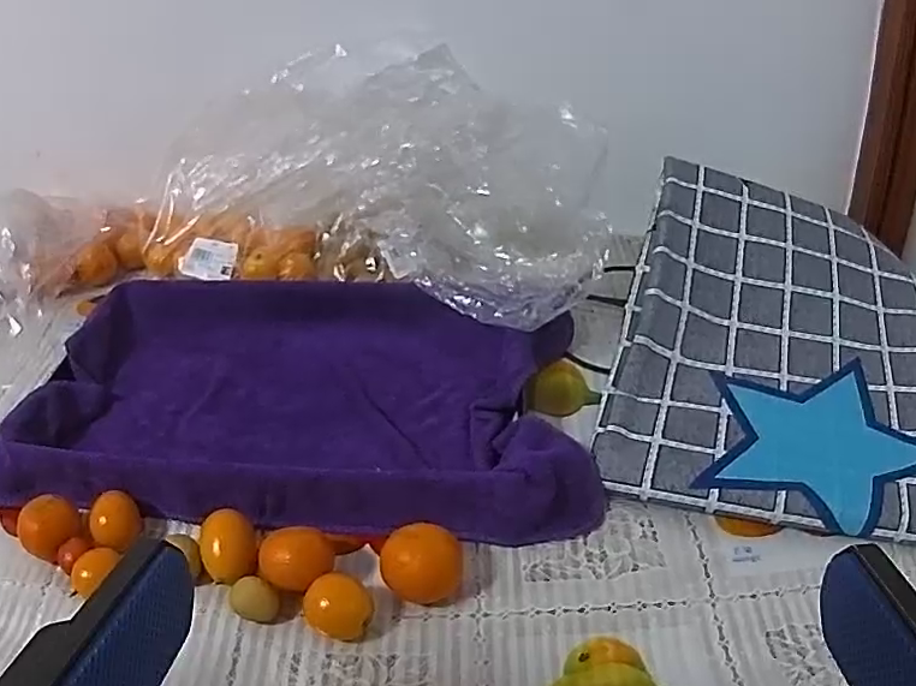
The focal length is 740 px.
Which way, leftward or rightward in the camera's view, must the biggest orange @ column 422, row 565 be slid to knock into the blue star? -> Rightward.
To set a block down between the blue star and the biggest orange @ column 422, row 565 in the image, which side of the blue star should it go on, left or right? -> Left.
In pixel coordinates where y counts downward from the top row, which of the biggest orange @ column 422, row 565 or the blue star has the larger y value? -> The biggest orange.
